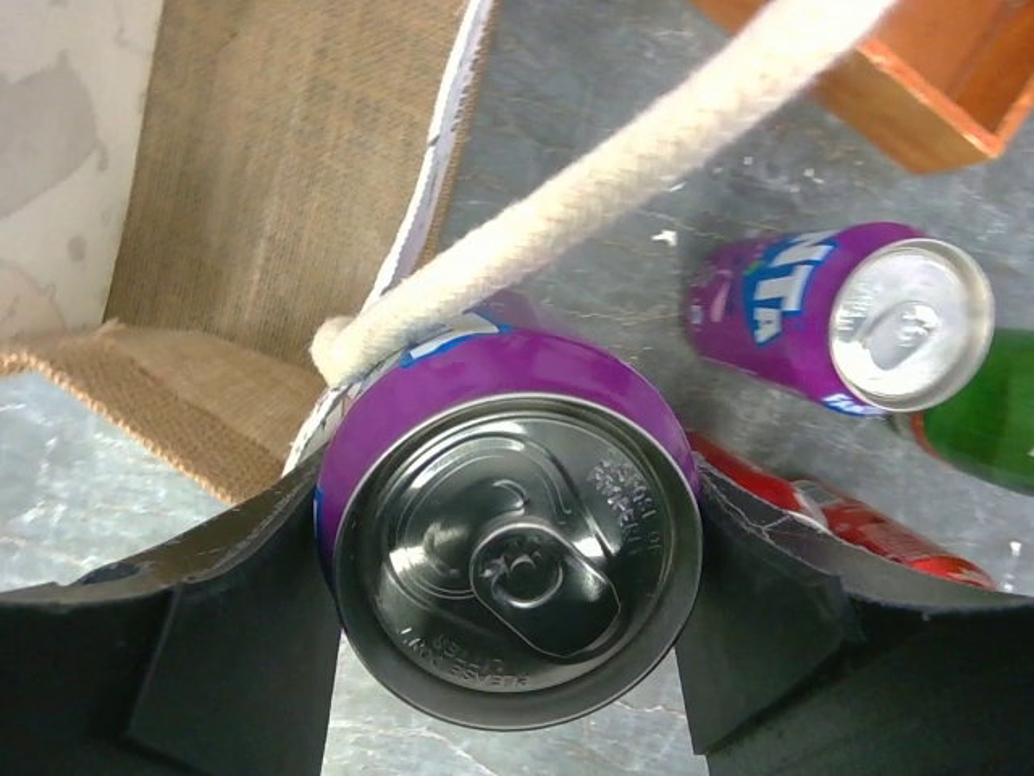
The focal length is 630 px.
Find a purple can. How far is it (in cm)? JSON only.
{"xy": [866, 319], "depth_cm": 19.3}
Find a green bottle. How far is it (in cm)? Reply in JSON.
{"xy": [981, 429], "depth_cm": 25.3}
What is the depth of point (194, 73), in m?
0.26
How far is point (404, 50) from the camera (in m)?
0.27
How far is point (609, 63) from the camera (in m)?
0.28
